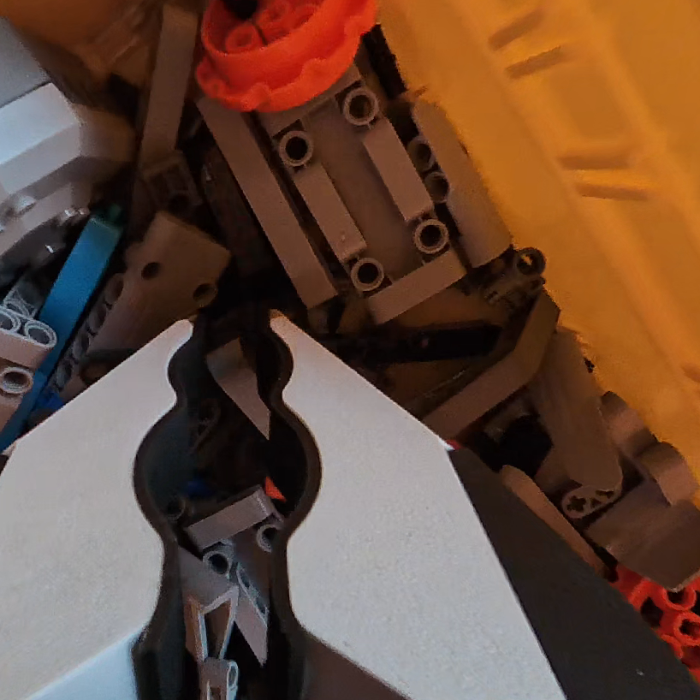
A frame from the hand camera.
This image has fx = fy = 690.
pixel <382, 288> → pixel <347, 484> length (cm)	7.4
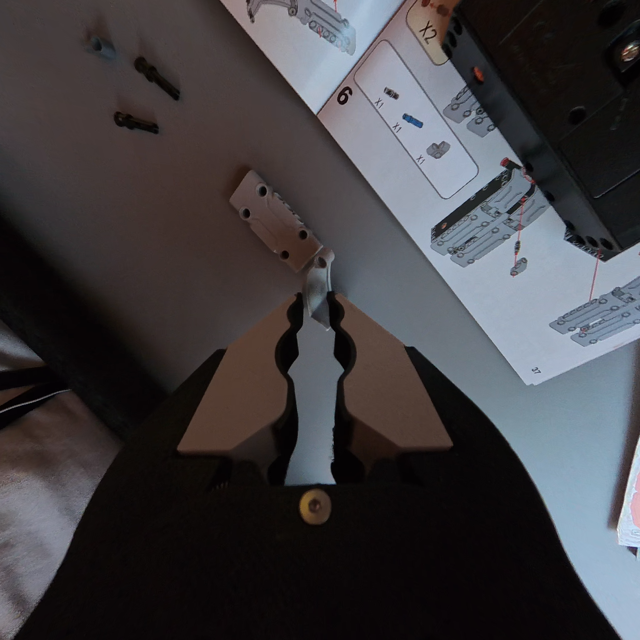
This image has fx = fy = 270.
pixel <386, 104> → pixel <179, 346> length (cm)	20.8
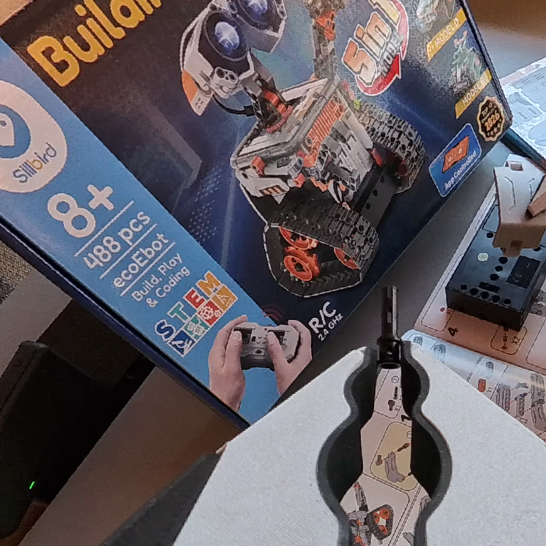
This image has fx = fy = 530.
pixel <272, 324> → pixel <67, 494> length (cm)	20.0
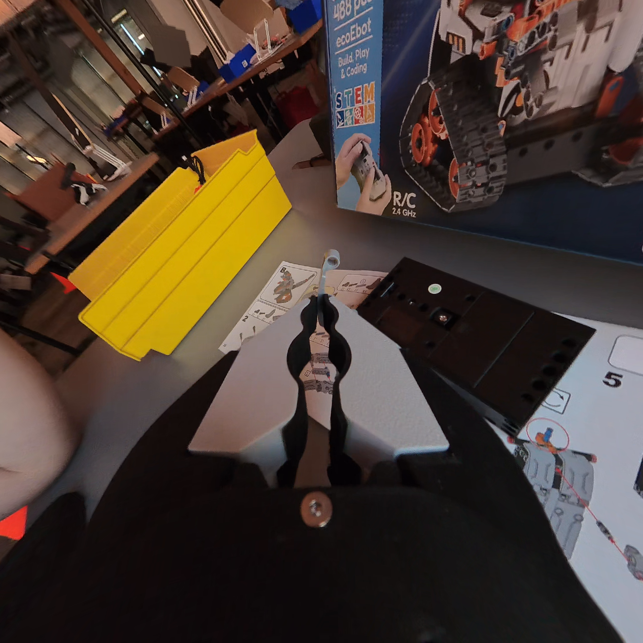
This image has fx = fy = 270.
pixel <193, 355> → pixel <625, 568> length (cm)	33.8
